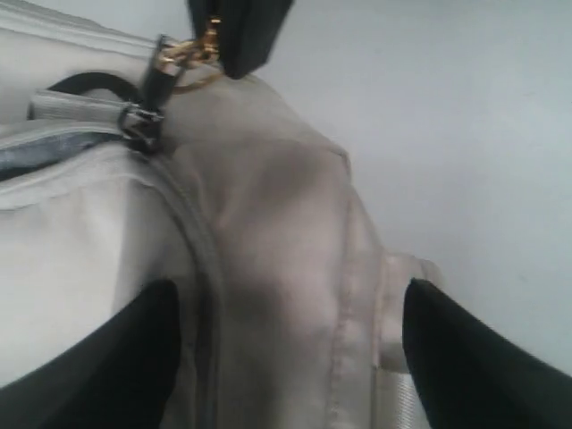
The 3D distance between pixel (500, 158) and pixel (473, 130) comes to 37 mm.
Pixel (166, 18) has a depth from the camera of 504 mm.
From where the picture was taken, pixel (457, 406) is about 87 mm away.
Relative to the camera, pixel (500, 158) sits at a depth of 367 mm.
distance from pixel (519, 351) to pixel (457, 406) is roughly 17 mm
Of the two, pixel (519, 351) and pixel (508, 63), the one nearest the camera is pixel (519, 351).
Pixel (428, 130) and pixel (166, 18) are 318 mm apart.
